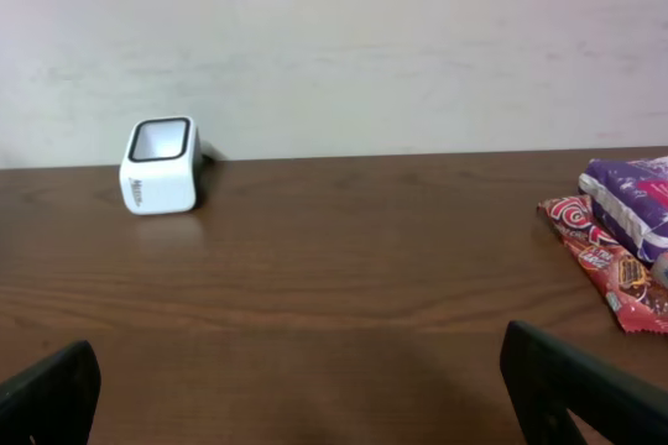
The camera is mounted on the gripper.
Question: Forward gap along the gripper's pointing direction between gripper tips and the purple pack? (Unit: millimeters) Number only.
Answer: 263

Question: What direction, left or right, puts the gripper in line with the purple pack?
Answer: right

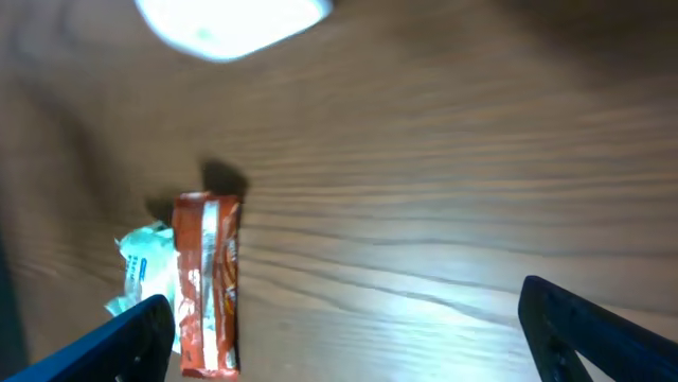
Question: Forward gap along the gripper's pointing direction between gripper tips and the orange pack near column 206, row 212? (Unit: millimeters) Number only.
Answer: 140

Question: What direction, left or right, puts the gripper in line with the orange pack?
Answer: left

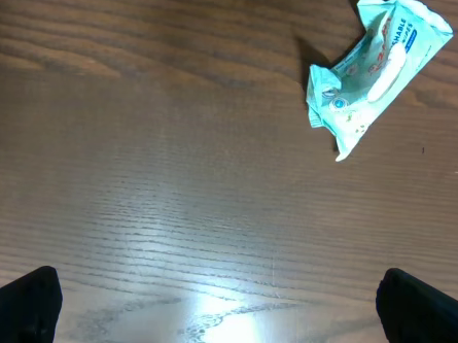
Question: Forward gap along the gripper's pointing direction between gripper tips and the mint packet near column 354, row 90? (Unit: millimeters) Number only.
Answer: 167

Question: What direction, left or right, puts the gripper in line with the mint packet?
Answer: right

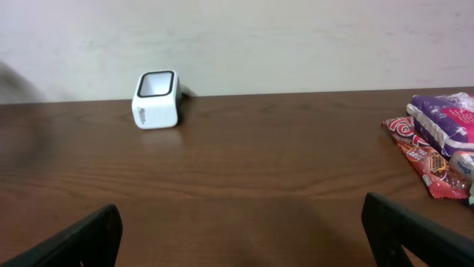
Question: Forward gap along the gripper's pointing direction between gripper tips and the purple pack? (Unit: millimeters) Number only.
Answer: 263

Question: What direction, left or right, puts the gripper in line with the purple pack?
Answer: right

